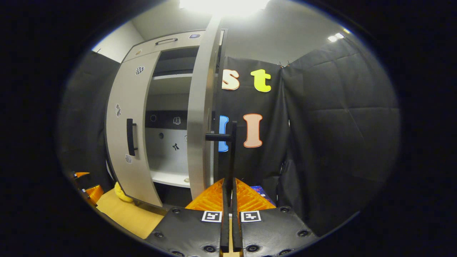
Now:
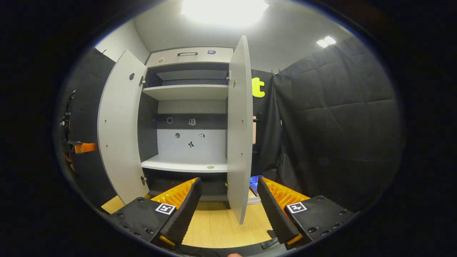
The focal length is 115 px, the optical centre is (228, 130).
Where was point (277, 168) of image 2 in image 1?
[280, 176]
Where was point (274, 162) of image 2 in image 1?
[277, 168]
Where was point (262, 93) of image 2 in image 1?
[268, 88]
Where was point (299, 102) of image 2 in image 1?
[311, 99]
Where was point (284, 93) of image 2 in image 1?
[294, 89]
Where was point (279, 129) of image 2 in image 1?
[286, 130]
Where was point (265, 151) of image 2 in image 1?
[267, 155]
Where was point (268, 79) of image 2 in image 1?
[275, 72]
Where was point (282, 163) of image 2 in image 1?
[287, 170]
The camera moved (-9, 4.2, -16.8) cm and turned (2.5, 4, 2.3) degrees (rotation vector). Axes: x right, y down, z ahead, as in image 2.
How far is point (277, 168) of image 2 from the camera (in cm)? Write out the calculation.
Same point in image 1: (280, 176)
Lens distortion: too large to triangulate
Depth: about 107.8 cm
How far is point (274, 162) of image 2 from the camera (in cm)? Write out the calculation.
Same point in image 1: (277, 168)
Lens distortion: too large to triangulate
Depth: about 109.4 cm
